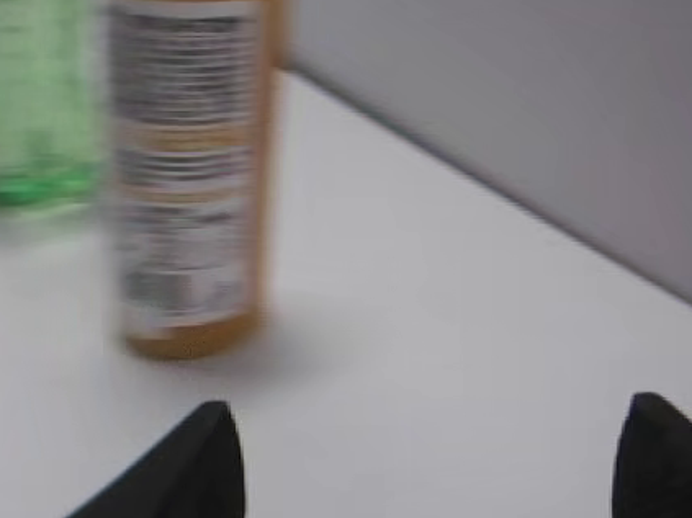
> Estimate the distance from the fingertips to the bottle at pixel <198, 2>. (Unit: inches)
5.9 in.
